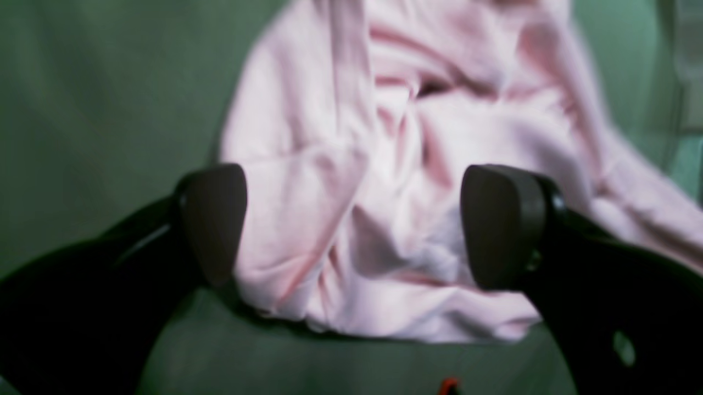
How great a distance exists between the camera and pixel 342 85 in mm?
169

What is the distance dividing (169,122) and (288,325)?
0.131 metres

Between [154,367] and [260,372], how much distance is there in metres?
0.056

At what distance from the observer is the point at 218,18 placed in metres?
0.154

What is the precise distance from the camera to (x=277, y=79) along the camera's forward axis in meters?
0.161

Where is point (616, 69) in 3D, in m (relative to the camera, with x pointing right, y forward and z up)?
(0.302, 0.343, 0.153)

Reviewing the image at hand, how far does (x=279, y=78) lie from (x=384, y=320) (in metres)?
0.164

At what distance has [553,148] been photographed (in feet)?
0.715

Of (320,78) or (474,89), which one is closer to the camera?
(320,78)

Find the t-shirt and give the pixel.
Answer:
(384,180)

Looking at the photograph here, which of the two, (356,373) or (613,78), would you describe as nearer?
(356,373)

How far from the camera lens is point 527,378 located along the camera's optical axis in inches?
11.81

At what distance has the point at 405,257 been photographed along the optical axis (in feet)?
0.633

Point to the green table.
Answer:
(98,109)

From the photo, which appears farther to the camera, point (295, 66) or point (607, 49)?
point (607, 49)

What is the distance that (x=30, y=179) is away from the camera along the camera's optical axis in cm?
12.7

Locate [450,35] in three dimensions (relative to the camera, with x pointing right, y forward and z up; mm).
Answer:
(64, 205, 114)

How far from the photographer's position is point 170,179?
0.151m

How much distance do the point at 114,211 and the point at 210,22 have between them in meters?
0.106
